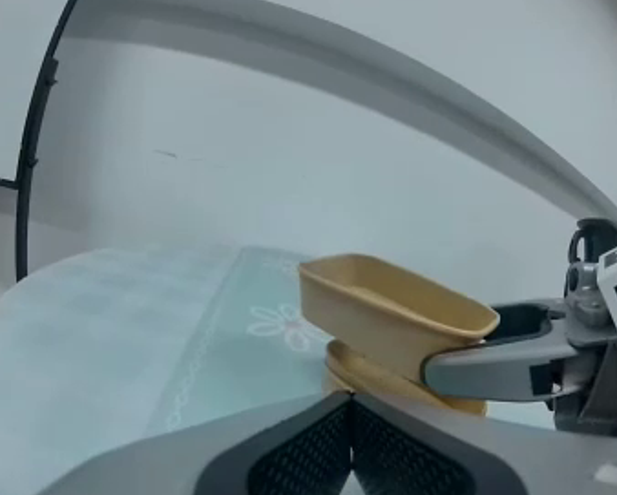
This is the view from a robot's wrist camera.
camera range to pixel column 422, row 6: 72 cm.
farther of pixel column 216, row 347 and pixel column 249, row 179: Pixel column 249, row 179.
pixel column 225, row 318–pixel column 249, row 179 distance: 61 cm.
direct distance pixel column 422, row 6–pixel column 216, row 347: 114 cm.
